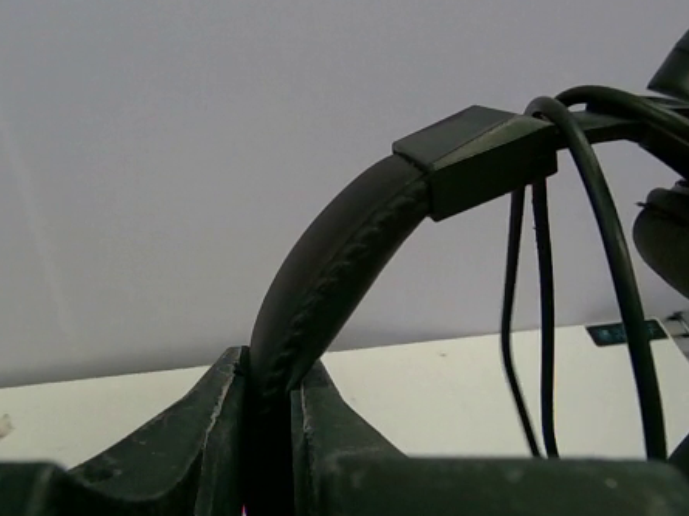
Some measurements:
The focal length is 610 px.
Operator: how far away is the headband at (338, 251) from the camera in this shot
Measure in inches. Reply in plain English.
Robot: Along the camera's viewing axis, the headband at (338, 251) is 4.4 in out.
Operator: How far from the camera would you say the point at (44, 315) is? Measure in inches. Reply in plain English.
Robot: From the lens, the point at (44, 315) is about 22.7 in away.
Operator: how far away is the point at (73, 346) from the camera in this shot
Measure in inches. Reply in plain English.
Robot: Measured from the camera, the point at (73, 346) is 24.5 in away.
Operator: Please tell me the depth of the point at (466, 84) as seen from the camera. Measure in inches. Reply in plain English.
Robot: Along the camera's viewing axis, the point at (466, 84) is 19.9 in out.
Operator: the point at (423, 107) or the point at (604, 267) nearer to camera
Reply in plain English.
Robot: In the depth comparison of the point at (423, 107) and the point at (604, 267), the closer one is the point at (423, 107).
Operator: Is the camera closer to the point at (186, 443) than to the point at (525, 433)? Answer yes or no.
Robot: Yes.
